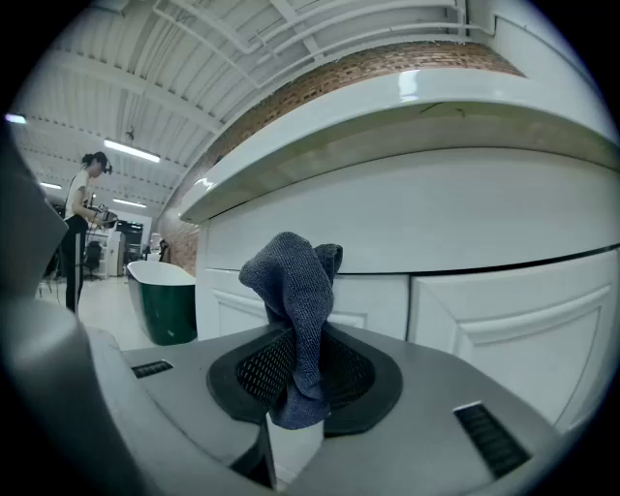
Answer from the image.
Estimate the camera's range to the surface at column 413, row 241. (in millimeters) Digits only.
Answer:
97
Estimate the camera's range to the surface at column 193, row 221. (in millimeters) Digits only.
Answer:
271
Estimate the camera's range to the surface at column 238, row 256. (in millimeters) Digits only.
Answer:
202
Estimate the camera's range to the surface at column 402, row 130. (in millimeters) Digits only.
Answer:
83
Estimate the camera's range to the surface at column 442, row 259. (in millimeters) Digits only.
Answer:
85
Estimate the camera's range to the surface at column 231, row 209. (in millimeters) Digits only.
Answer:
227
